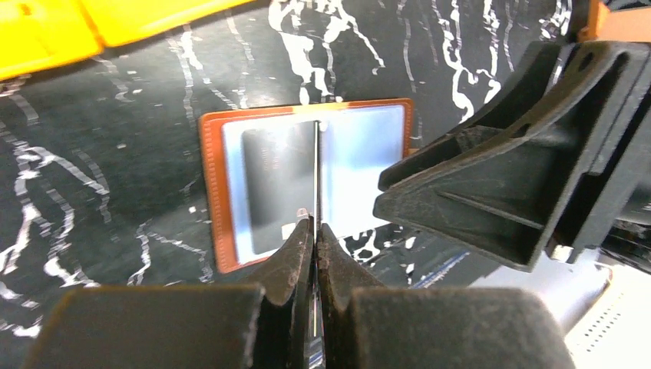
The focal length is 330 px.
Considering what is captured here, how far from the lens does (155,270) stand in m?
0.201

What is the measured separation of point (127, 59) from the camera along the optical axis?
161 mm

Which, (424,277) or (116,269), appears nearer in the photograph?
(116,269)

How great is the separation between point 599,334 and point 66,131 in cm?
87.5

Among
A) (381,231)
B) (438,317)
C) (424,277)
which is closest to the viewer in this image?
(438,317)

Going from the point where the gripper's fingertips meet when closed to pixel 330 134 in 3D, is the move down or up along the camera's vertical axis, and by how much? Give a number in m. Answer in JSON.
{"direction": "up", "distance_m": 0.054}

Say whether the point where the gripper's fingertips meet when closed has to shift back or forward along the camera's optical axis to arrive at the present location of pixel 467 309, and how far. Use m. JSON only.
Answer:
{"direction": "back", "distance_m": 0.117}

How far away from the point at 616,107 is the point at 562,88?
2.0 cm

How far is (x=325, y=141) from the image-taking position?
8.89 inches

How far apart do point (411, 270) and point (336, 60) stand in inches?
8.71

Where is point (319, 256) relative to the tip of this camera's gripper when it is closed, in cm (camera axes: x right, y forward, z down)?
(0.2, -5.0, 0.3)

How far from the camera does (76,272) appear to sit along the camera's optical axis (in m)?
0.179

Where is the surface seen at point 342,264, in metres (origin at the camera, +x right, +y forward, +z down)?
(0.007, 0.093, 0.022)

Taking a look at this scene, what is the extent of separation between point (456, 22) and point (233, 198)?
221 millimetres

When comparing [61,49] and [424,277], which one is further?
[424,277]

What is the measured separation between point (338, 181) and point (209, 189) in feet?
0.297

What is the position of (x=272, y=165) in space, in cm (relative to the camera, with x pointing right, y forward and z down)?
(-2.9, 20.9, -1.4)

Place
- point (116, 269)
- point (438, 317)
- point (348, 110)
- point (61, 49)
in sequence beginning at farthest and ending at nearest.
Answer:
point (348, 110), point (116, 269), point (61, 49), point (438, 317)

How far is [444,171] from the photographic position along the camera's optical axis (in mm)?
162

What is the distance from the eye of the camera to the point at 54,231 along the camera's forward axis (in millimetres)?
168

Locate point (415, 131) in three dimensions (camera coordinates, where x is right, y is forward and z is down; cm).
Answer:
(8.0, 27.6, -4.7)

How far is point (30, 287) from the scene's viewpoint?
17.0 cm

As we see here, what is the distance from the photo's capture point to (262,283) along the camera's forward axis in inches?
3.15

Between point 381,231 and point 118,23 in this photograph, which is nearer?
point 118,23

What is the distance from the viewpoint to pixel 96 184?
17.1 centimetres

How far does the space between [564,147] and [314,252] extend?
11.5cm

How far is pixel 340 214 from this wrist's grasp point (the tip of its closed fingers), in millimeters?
110
